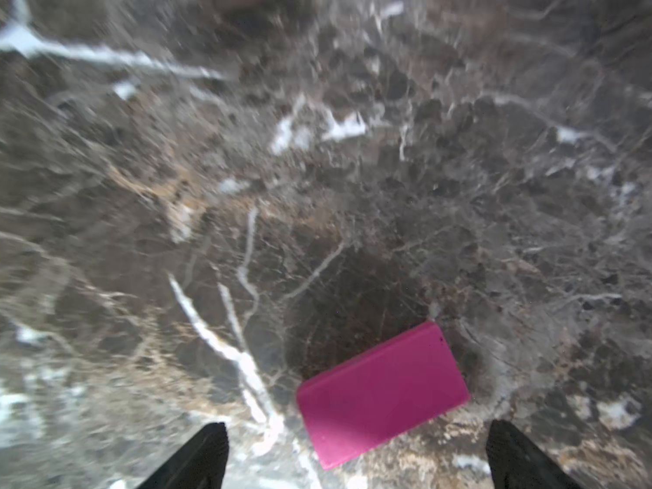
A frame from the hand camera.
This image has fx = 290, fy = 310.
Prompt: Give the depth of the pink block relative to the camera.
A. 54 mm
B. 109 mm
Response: B

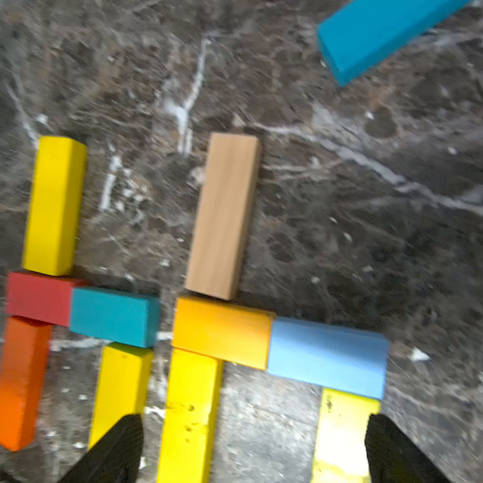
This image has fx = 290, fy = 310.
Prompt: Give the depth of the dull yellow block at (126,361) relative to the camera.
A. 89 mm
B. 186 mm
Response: B

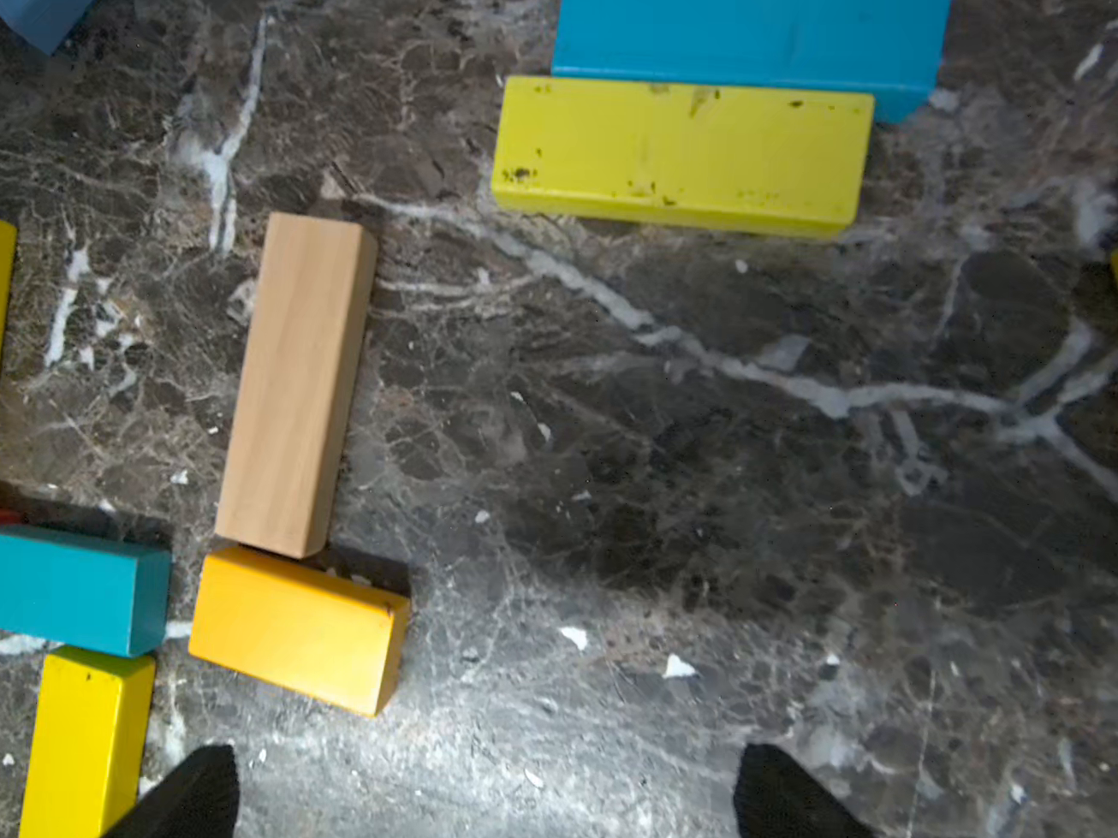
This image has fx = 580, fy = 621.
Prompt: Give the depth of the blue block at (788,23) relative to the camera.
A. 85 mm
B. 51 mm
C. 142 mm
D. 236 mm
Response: C

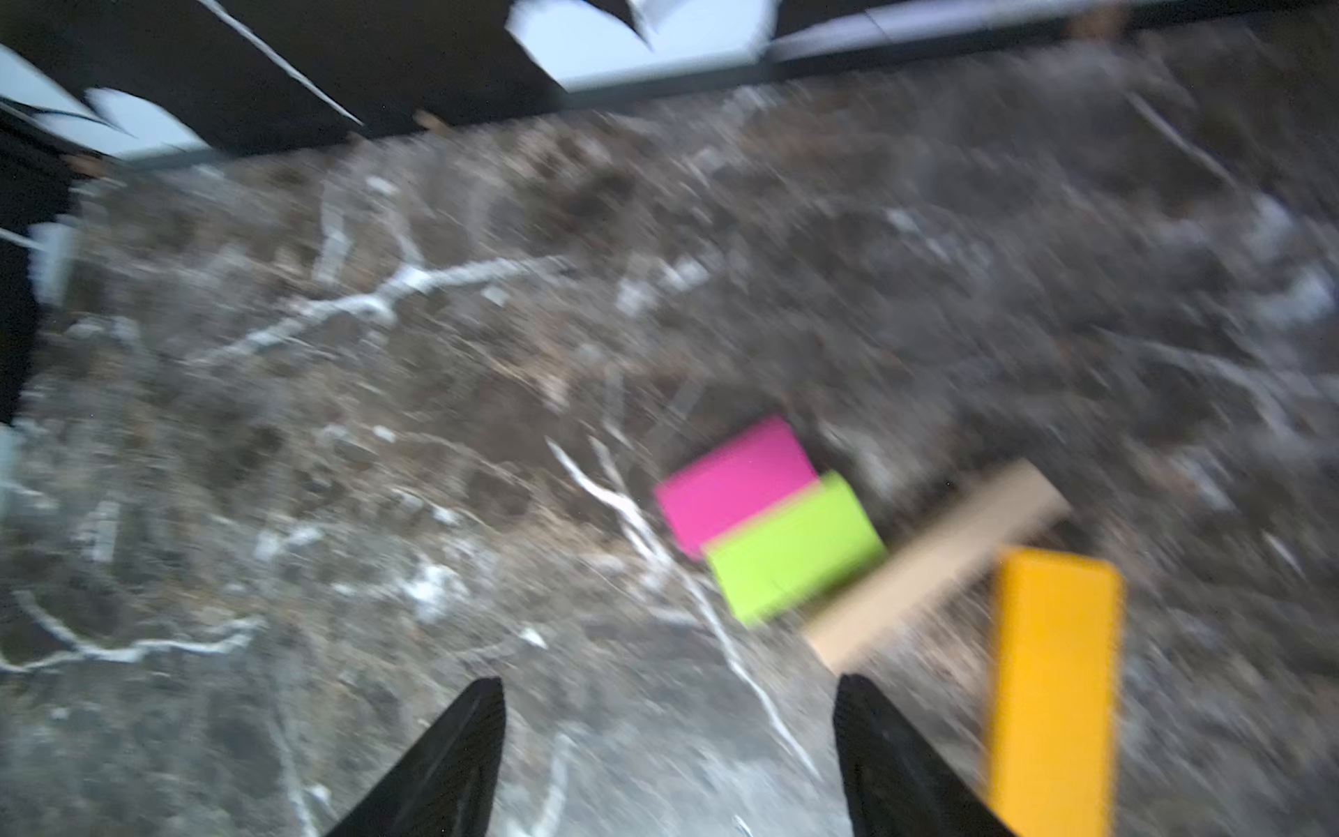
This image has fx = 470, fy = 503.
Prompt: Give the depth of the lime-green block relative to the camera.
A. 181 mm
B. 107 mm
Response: A

